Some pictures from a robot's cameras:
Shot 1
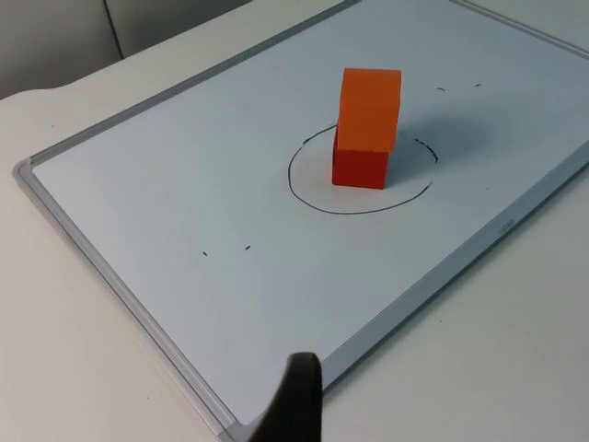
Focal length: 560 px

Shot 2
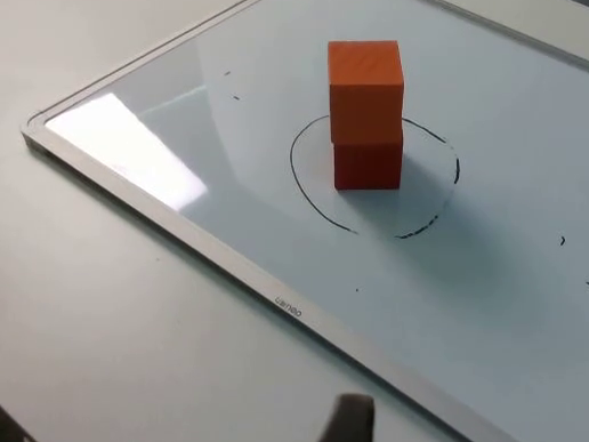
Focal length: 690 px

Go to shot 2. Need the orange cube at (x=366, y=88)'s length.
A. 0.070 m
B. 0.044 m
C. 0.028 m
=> A.
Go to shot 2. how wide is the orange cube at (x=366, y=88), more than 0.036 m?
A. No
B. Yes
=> B.
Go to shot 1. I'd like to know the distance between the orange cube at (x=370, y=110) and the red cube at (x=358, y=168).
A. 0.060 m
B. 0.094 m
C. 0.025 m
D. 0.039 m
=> A.
